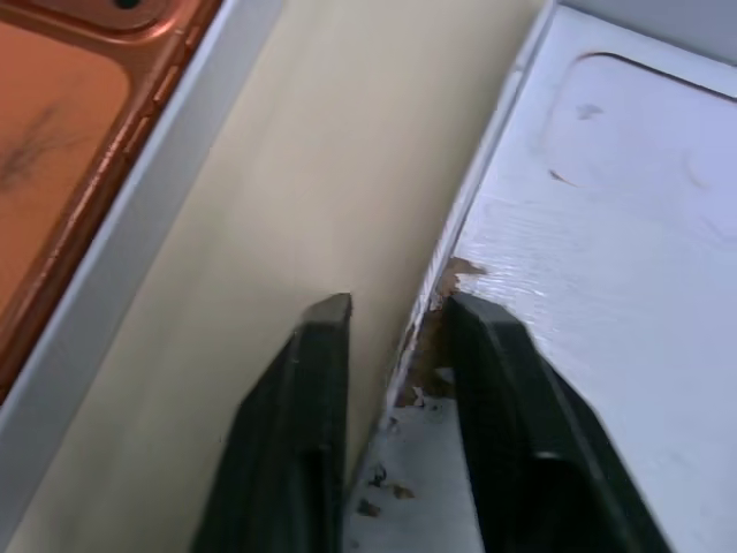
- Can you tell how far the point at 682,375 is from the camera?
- Around 0.102 metres.
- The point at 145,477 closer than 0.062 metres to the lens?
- no
